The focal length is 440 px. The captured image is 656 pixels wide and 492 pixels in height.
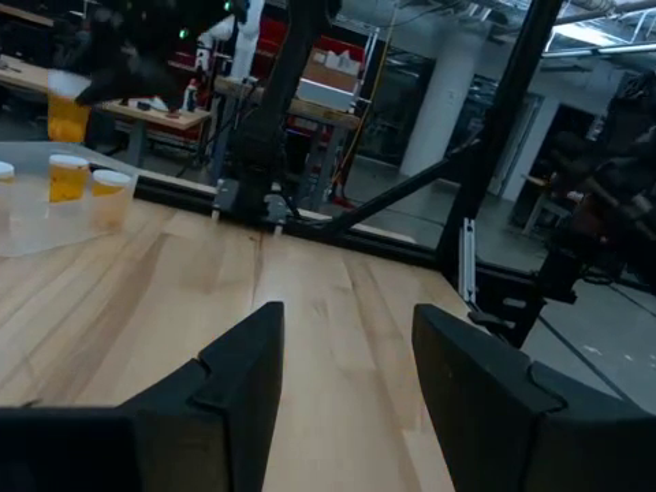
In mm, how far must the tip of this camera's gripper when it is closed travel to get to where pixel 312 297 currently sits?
471

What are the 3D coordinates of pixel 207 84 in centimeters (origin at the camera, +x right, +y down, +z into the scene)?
(-80.2, -107.0, 290.1)

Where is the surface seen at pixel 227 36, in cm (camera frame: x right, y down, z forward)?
(-64.8, -134.7, 282.3)

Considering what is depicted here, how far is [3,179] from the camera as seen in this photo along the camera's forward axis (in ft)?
1.53

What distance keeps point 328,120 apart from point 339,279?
6.630ft

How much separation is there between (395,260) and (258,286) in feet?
1.10

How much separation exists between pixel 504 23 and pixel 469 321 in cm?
539.2

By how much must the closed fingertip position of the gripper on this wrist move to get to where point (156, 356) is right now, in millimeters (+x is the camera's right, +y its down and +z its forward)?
(-156, 75, 268)

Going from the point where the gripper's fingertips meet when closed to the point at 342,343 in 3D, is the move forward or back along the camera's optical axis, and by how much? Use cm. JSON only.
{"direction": "forward", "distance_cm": 38.2}

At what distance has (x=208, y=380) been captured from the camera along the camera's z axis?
6.6 centimetres

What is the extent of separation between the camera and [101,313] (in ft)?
1.34

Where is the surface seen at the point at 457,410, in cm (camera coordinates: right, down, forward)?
(2.4, 3.0, 8.1)

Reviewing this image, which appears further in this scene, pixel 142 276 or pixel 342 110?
pixel 342 110

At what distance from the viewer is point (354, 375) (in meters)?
0.44

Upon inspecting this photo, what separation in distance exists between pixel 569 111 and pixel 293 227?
207.98 inches

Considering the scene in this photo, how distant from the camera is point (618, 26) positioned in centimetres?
480.1

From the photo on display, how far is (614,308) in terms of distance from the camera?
4007 millimetres

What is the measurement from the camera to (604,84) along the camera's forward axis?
4.94 m

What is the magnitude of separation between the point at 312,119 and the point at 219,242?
6.597 ft

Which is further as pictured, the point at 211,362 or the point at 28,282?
the point at 28,282

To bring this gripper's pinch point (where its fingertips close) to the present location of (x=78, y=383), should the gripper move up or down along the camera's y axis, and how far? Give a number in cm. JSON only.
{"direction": "down", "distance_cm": 8.2}

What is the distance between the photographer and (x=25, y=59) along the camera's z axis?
3.27 m

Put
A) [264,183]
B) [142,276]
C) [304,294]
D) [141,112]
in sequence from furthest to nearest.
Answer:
[141,112] > [264,183] > [304,294] > [142,276]

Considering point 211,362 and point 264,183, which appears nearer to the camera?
point 211,362

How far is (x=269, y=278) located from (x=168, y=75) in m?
0.28

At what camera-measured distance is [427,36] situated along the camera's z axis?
5.07 m

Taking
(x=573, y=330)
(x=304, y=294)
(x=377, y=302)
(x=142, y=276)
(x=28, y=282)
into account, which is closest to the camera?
(x=28, y=282)
